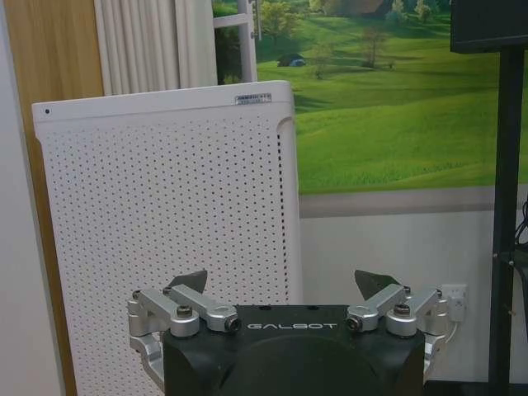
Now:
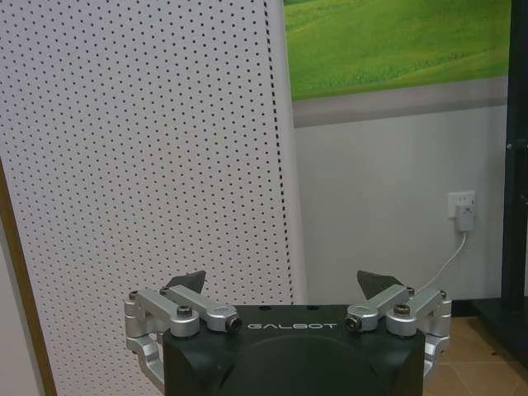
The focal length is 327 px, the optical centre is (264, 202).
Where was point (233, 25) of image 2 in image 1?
[254, 193]
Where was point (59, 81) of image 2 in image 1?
[112, 222]
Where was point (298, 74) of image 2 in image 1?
[308, 172]
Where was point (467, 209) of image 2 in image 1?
[458, 302]
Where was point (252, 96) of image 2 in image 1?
[266, 249]
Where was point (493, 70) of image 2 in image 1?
[484, 180]
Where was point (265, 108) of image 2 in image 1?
[277, 258]
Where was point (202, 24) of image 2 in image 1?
[229, 190]
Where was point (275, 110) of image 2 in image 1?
[285, 260]
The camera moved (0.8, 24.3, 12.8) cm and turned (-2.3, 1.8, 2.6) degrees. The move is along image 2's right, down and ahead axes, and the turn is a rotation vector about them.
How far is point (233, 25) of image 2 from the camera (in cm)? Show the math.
Match in image 1: (254, 193)
Lens distortion: small
With the camera's turn undone = (254, 193) rotated by (2.3, -1.8, -2.6) degrees = (243, 181)
Disparity in y = 181 - 25 = 156 px
Pixels from centre = 181 - 202 = -21 px
Depth = (focal length * move down - pixels from centre * move ahead) / disparity = (327 * 24.3 - (-21) * 12.8) / 156 = (7946.1 - (-268.8)) / 156 = 8214.9 / 156 = 52.7 cm
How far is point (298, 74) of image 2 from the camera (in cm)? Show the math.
Match in image 1: (308, 172)
Lens distortion: small
With the camera's turn undone = (308, 172) rotated by (2.3, -1.8, -2.6) degrees = (296, 157)
Disparity in y = 157 - 74 = 83 px
Pixels from centre = 157 - 202 = -45 px
Depth = (focal length * move down - pixels from centre * move ahead) / disparity = (327 * 24.3 - (-45) * 12.8) / 83 = (7946.1 - (-576)) / 83 = 8522.1 / 83 = 102.7 cm
